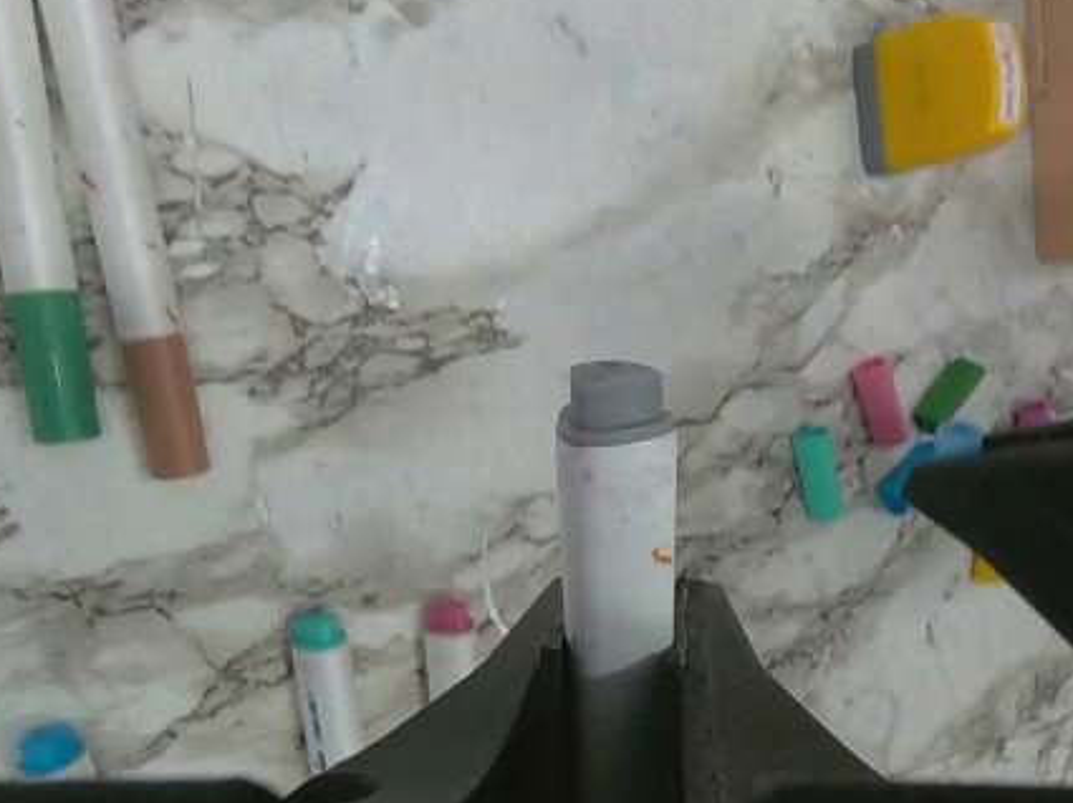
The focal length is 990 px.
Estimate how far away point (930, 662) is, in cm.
37.6
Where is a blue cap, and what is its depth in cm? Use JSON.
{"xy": [51, 746], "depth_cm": 20.3}
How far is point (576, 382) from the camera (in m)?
0.105
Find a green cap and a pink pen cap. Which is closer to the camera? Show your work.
Green cap: pixel (46, 316), depth ≈ 19.3 cm
Pink pen cap: pixel (869, 377), depth ≈ 33.5 cm
Compare the depths: 19.3 < 33.5
Closer to the camera: green cap
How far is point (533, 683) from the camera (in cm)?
10.1
